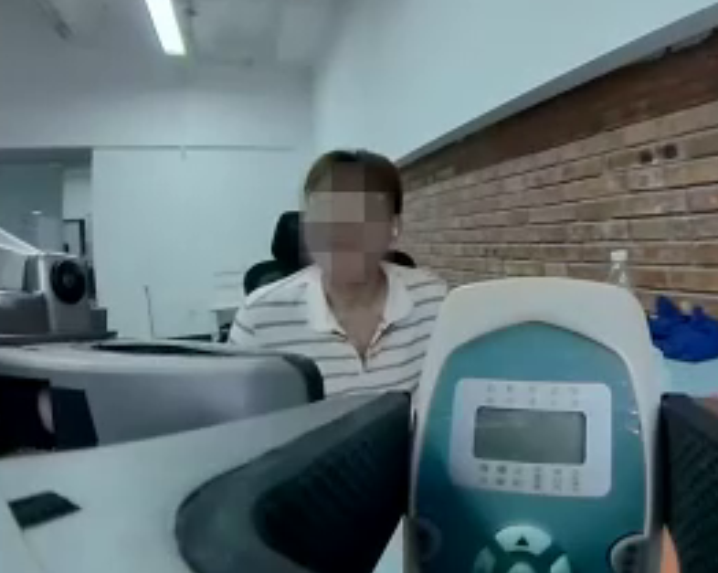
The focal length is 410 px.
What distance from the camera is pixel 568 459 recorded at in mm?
79

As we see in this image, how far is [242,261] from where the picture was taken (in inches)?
179.30

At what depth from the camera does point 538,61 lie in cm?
88.7

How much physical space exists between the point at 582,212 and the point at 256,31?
4043 millimetres

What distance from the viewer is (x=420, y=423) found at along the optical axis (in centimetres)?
9.7

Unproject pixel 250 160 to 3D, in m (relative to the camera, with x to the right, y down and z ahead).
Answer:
(-1.184, -1.270, 4.482)

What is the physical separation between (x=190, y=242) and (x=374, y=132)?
2.851 metres

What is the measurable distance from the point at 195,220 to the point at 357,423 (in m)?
4.789

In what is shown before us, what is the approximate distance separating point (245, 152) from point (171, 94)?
1.055m

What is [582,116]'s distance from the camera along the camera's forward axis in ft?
3.030

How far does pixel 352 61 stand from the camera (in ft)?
9.139

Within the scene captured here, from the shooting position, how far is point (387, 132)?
212.2 cm

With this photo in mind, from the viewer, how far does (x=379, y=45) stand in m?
2.178

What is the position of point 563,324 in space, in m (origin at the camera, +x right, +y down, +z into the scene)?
(0.045, 0.010, 0.087)

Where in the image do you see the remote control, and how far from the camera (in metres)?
(533,530), 0.079 metres

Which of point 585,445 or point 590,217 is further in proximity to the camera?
point 590,217

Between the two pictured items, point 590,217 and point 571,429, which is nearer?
point 571,429

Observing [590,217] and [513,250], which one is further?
[513,250]
